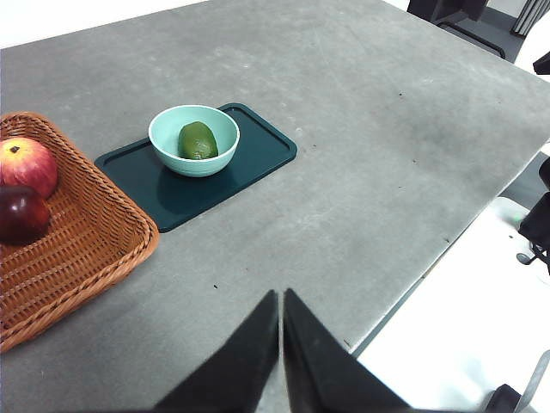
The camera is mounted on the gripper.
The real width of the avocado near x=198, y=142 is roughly 50 mm.
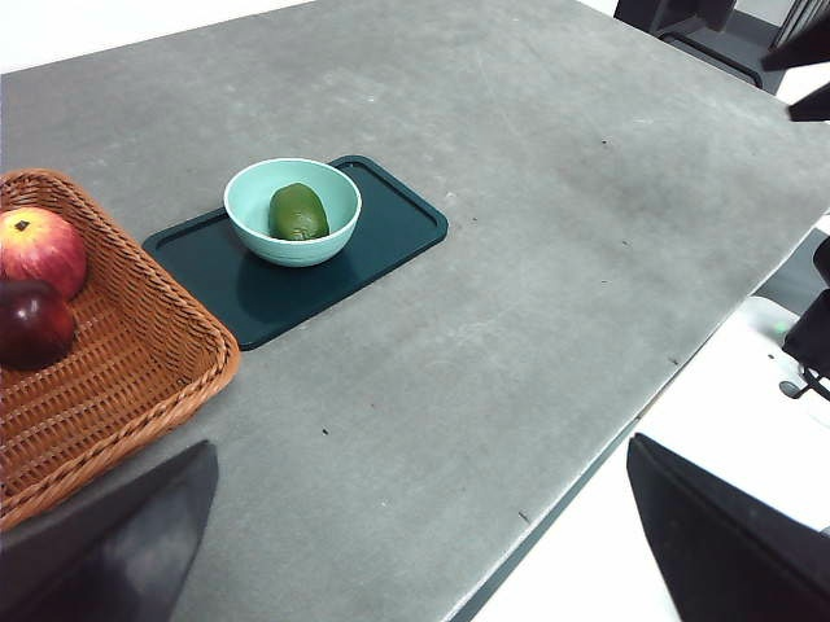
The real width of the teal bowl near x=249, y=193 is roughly 118 mm.
